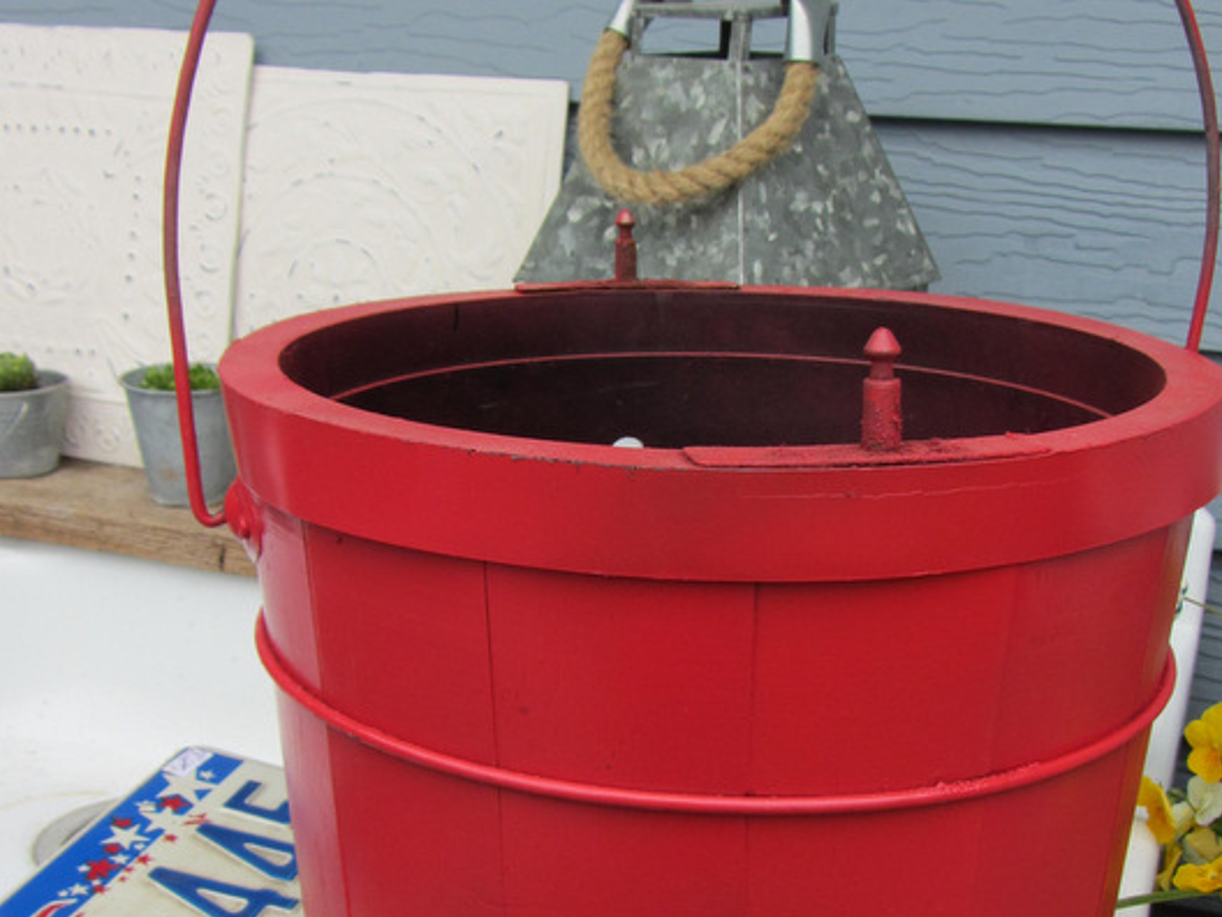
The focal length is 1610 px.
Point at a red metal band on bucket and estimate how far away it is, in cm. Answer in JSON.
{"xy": [707, 802], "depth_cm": 40.0}
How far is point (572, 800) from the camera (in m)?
0.41
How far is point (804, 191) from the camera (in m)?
0.73
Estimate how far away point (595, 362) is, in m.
0.63
